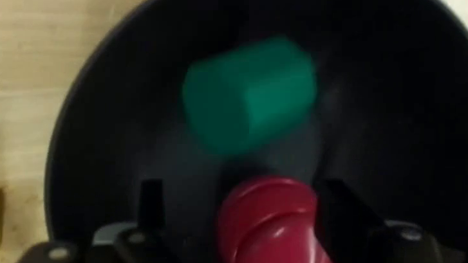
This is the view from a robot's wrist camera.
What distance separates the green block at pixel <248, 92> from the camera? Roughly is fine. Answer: Somewhere near 7 inches.
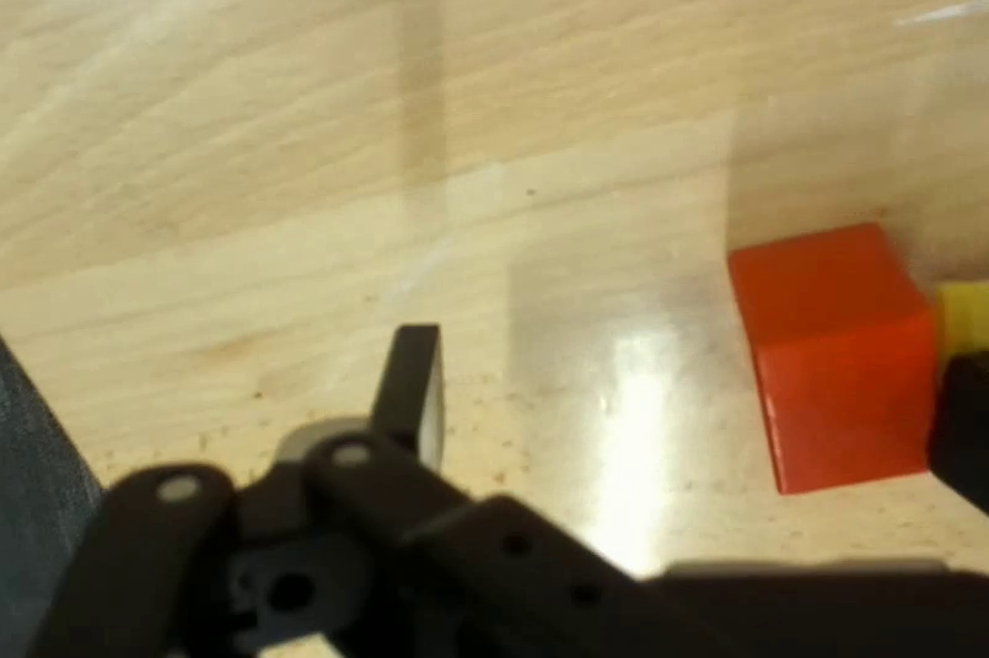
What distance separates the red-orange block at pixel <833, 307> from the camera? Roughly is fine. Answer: Somewhere near 6 inches.
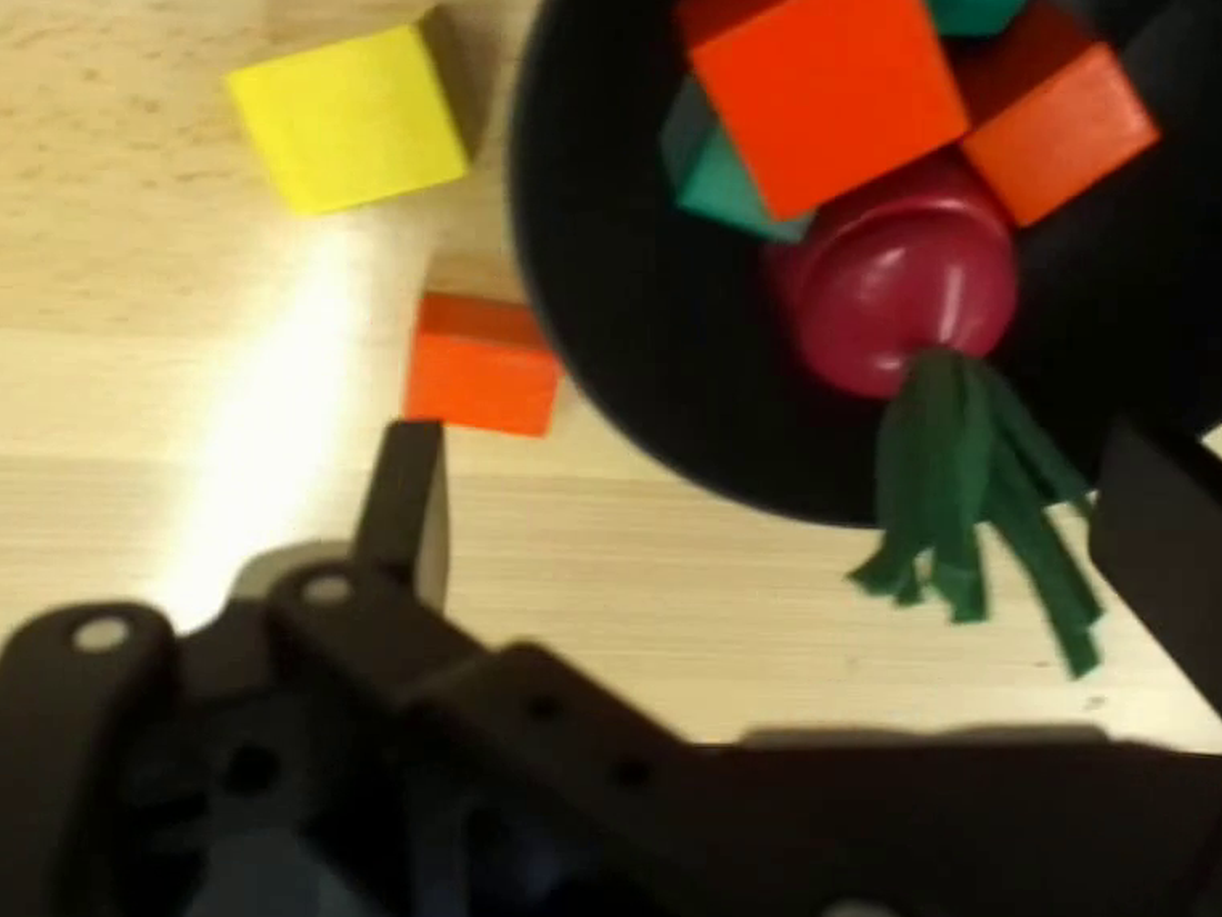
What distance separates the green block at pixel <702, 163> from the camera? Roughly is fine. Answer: Somewhere near 9 inches.
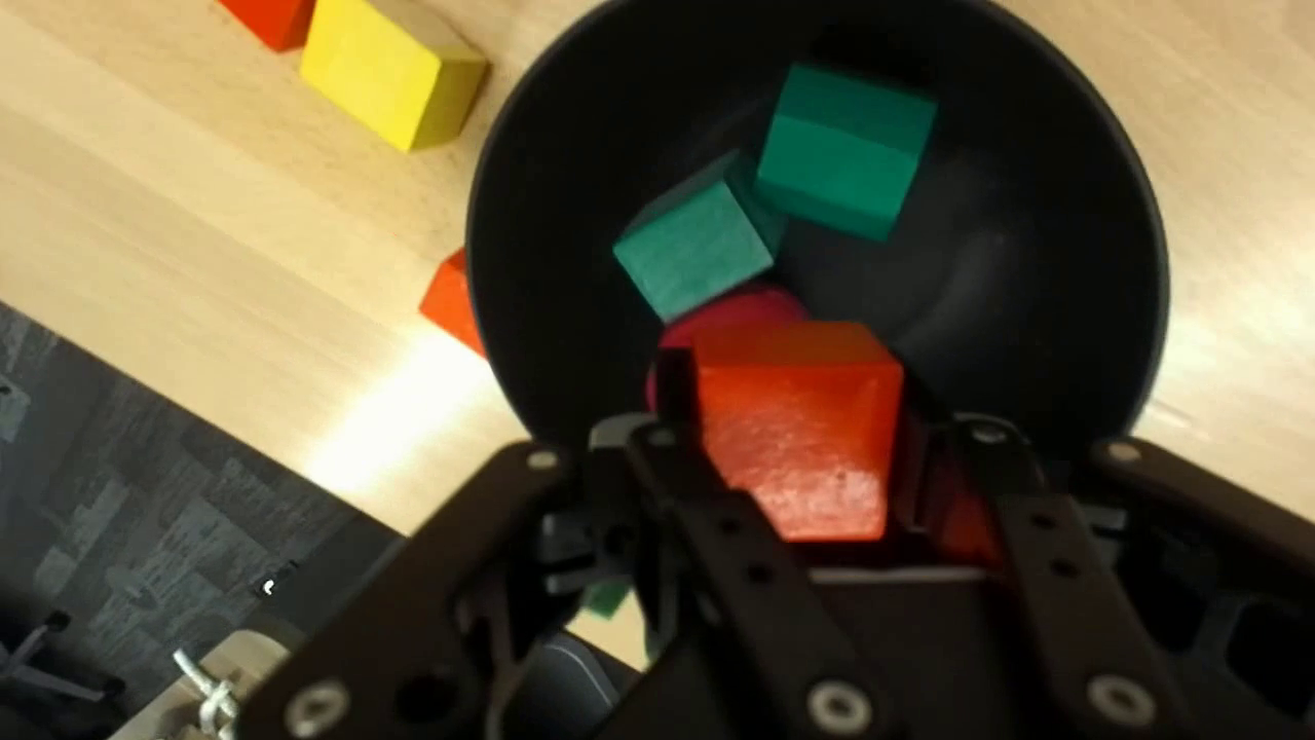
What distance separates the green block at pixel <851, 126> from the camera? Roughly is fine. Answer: Somewhere near 7 inches.
